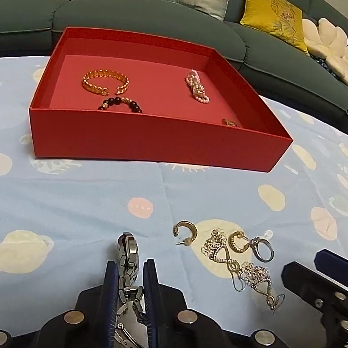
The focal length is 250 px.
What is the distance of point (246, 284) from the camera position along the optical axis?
0.17 metres

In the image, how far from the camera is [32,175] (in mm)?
174

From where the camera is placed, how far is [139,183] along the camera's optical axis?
0.20m

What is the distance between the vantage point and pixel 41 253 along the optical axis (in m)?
0.14

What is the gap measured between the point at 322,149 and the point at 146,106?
30.3cm

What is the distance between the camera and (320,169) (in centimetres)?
32.6

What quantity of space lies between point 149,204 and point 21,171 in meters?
0.11

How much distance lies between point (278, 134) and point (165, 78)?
185 mm

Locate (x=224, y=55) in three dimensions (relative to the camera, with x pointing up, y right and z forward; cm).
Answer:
(44.1, 19.8, 85.1)

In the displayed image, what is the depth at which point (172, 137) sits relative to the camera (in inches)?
7.93

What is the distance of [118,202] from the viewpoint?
182 millimetres

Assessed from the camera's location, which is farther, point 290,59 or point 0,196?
point 290,59

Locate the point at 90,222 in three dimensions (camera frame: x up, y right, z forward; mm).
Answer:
(-33, -57, 163)

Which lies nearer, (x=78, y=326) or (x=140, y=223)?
(x=78, y=326)

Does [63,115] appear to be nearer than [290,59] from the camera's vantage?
Yes

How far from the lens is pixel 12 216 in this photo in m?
0.14

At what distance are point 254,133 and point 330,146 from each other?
0.29 meters
